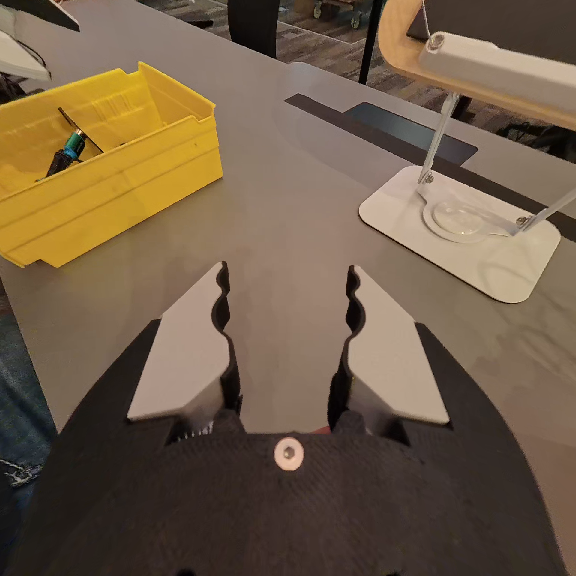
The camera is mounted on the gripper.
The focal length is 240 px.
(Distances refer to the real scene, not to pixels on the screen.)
The distance of point (293, 376) from point (73, 273) is about 30 cm.
Looking through the camera, point (529, 51) is about 18 cm away.
As far as I can tell, point (370, 424) is 7 cm from the camera.
The picture puts point (293, 376) at a depth of 24 cm.
